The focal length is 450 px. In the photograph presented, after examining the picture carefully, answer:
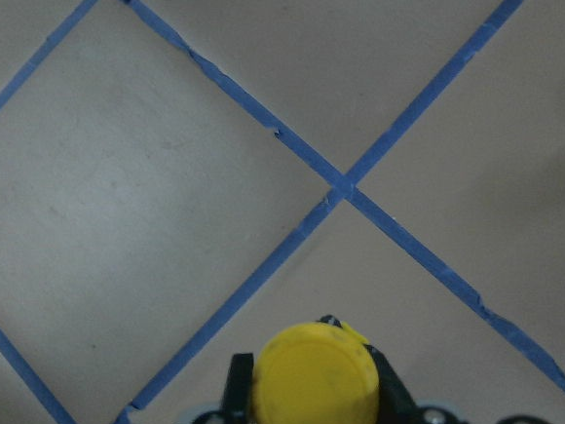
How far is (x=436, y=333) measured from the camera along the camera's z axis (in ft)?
0.89

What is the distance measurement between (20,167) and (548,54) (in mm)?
368

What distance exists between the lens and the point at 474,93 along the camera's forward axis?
287 mm

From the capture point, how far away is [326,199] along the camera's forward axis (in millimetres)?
293

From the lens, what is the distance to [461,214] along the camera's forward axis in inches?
10.96

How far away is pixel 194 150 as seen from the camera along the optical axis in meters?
0.31

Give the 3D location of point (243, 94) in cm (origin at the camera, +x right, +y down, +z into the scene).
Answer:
(-2.7, -8.1, 31.2)

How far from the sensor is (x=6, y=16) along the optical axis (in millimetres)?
353

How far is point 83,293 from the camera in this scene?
1.022 feet

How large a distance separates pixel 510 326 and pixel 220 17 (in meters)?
0.28

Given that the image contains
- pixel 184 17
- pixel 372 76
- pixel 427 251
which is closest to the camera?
pixel 427 251

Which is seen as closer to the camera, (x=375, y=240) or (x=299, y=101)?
(x=375, y=240)

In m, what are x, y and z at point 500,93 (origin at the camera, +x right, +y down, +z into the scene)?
(0.135, -0.074, 0.284)

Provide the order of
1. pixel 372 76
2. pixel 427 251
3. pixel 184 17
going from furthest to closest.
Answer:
pixel 184 17 → pixel 372 76 → pixel 427 251

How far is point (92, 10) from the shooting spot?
341 mm

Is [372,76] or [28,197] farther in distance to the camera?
[28,197]

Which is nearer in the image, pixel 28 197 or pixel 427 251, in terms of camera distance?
pixel 427 251

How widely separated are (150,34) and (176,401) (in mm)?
256

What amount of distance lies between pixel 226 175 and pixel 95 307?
0.419ft

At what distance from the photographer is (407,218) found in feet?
0.93

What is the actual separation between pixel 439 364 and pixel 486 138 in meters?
0.14

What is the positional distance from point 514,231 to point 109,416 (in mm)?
283

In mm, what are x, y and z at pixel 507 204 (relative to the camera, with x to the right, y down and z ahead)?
(135, -5, 275)
